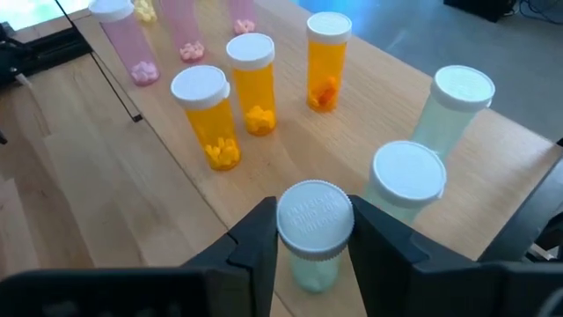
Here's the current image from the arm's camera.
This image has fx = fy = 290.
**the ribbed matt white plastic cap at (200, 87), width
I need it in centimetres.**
2.5 centimetres

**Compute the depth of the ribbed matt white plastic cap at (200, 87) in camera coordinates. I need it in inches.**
5.3 inches

